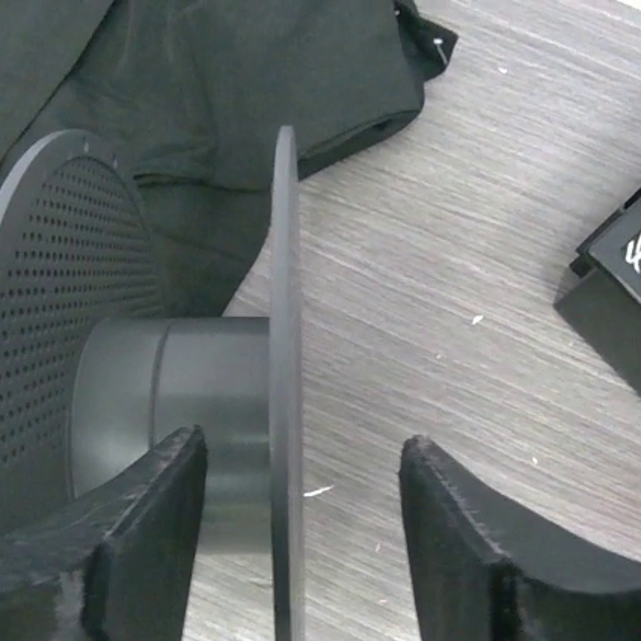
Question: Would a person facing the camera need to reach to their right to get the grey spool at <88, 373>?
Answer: yes

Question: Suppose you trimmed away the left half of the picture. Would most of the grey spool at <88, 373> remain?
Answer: no

